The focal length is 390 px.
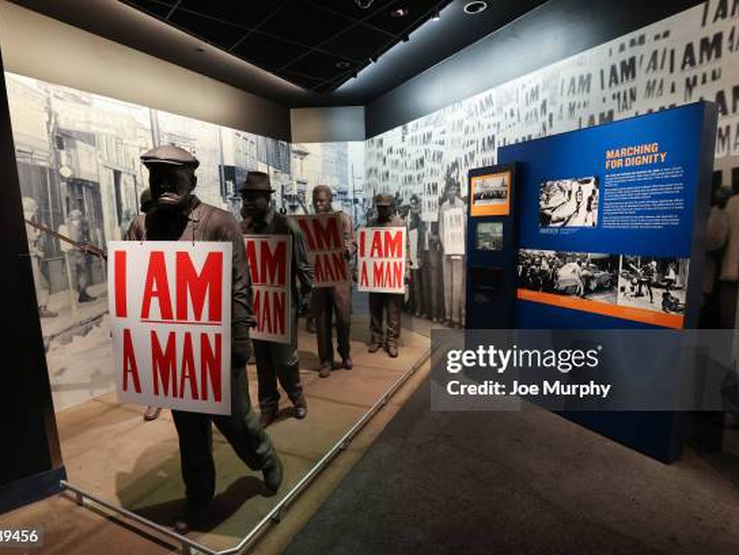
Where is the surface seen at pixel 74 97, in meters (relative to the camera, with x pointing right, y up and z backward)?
(-2.85, 1.73, -3.67)

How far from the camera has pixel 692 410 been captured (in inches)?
120

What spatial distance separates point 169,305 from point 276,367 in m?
1.50

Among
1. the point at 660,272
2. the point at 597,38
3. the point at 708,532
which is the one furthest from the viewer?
the point at 597,38

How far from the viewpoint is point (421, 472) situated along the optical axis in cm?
267

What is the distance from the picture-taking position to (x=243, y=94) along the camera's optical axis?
5.87m

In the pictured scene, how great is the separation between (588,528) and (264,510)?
1808 mm

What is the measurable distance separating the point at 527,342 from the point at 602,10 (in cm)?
302

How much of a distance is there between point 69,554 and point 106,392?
2441mm

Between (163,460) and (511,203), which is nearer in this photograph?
(163,460)

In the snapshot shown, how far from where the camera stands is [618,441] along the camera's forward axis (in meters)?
3.06

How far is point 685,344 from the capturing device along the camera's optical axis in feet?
8.70

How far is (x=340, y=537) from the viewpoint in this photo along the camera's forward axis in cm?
208

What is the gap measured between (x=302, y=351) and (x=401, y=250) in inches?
80.0

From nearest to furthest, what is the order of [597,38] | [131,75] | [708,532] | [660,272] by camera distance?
[708,532], [660,272], [597,38], [131,75]

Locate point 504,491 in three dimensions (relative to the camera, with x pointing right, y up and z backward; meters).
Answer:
(0.84, -1.33, -2.47)

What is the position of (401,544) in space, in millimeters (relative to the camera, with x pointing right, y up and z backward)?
(162, -1385, -2036)

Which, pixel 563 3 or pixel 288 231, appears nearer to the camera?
pixel 288 231

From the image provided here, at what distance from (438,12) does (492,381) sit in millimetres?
3772

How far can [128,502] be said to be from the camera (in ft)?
7.70

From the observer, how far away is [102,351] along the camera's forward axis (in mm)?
4036

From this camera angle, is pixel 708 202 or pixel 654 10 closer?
pixel 708 202

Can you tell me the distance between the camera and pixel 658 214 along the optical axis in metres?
2.70
